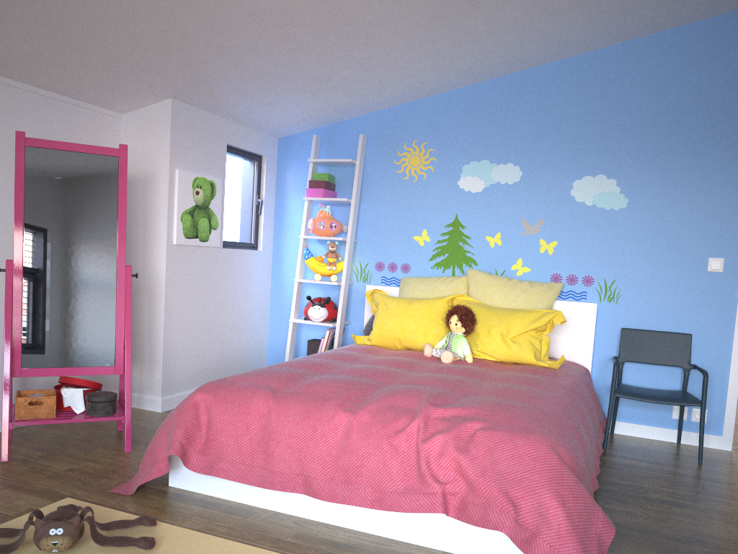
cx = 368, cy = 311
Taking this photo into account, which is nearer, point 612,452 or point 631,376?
point 612,452

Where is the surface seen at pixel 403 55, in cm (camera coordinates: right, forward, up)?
(19, 357, 143)

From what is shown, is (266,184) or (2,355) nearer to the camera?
(2,355)

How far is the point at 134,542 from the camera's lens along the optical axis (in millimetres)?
2061

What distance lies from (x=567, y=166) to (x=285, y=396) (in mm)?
2502

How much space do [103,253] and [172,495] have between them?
1.28 metres

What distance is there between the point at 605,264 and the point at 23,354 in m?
3.29

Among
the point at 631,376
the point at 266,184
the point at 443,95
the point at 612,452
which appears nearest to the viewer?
the point at 612,452

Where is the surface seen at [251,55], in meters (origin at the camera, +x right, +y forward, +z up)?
(-0.60, 3.26, 1.31)

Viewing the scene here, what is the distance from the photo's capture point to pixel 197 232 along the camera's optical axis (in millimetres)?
3985

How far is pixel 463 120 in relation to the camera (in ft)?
14.0

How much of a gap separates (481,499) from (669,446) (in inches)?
88.6

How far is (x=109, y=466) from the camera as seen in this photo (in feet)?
9.40

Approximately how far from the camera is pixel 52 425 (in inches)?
135

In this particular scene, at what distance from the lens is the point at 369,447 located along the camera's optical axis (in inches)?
90.2

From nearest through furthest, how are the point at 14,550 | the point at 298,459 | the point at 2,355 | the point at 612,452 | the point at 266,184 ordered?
the point at 14,550, the point at 298,459, the point at 2,355, the point at 612,452, the point at 266,184

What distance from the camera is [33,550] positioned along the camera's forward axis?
2.05m

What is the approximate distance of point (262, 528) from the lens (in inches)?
91.6

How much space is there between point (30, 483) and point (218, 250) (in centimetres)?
201

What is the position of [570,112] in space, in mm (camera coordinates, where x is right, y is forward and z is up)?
(1266, 4010, 1251)

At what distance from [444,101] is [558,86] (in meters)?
0.74

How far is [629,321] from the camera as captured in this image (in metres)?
3.95

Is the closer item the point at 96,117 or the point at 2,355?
the point at 2,355
